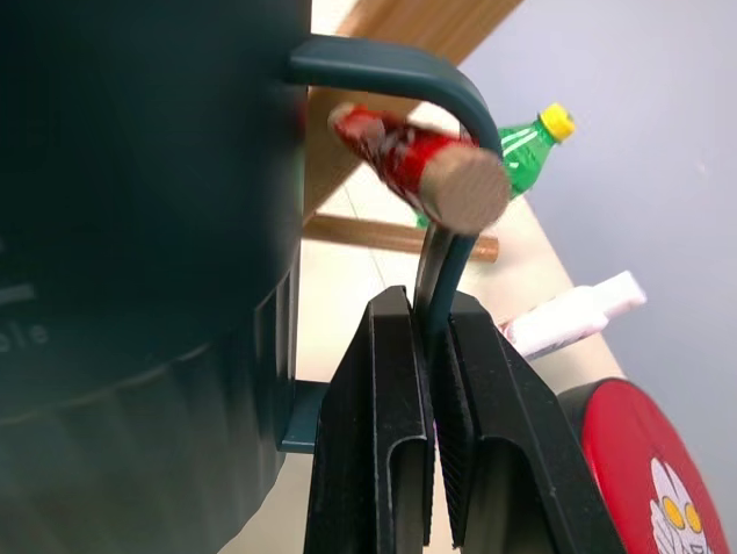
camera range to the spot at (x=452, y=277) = 7 centimeters.
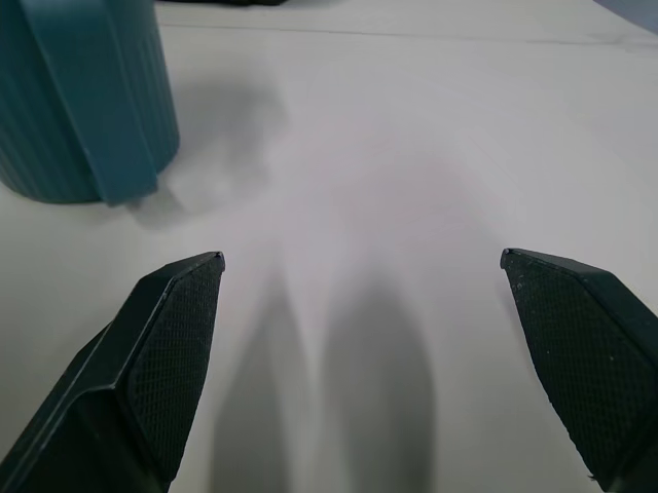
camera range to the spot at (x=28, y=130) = 13 centimeters.
